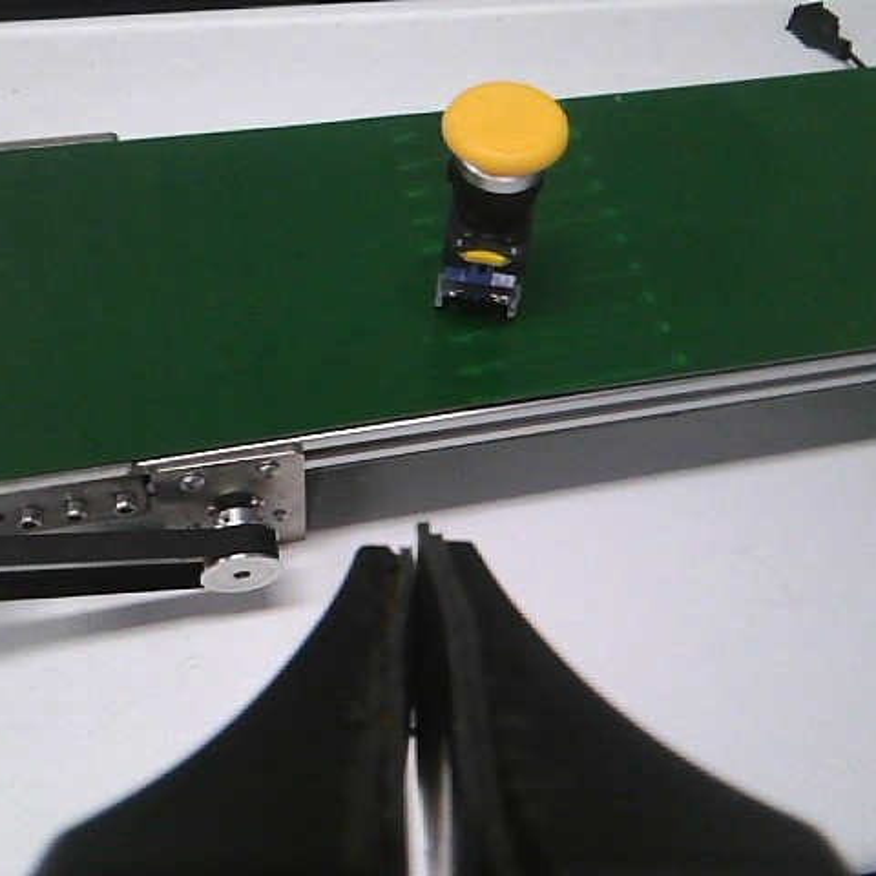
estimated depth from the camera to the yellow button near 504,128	10.8 inches.
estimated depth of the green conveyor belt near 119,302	12.5 inches.
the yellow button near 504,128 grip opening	1.5 inches.
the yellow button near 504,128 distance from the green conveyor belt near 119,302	5.8 inches.
